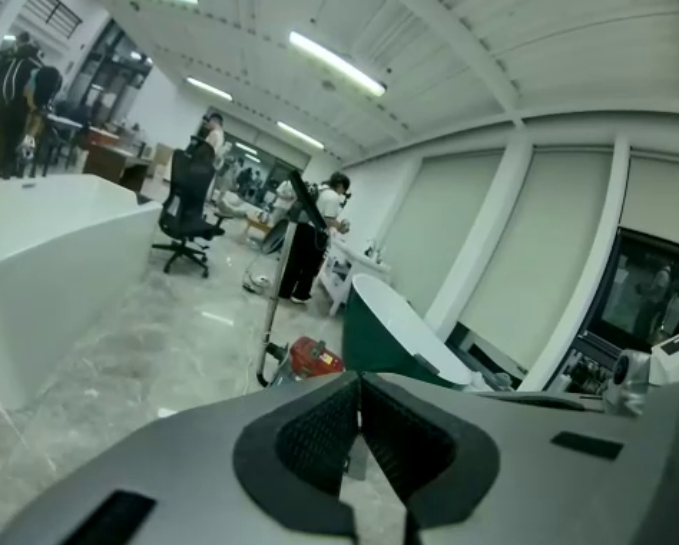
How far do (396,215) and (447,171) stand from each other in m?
1.02

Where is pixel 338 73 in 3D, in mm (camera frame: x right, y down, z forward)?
(-63, -2764, 2372)

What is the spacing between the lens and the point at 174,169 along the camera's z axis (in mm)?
1494

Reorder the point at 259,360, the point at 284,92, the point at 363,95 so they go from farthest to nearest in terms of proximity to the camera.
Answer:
the point at 284,92
the point at 363,95
the point at 259,360

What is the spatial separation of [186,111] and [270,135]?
86.05 inches

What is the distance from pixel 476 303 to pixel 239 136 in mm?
5821

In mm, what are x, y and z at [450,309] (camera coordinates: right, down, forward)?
(949, 321, 1712)

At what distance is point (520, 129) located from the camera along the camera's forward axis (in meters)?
1.45

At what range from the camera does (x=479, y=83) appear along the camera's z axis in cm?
145.3

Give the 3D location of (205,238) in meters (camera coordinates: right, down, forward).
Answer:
(-1.231, -0.300, 1.826)

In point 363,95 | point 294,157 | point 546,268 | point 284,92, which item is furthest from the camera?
point 294,157

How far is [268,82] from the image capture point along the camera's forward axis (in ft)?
10.84

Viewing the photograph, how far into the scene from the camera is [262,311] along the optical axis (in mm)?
1916

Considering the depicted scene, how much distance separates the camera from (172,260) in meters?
1.70

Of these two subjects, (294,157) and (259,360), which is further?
(294,157)

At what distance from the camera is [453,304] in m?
1.71

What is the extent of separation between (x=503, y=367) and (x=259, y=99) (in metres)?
6.46

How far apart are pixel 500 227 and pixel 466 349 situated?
51.07 inches

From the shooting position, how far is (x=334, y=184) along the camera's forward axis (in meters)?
2.16

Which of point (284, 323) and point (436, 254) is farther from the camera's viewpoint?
point (436, 254)

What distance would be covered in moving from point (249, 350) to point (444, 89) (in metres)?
3.12

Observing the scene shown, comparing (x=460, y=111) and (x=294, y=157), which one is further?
(x=294, y=157)

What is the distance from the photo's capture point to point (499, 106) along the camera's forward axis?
1.58 metres
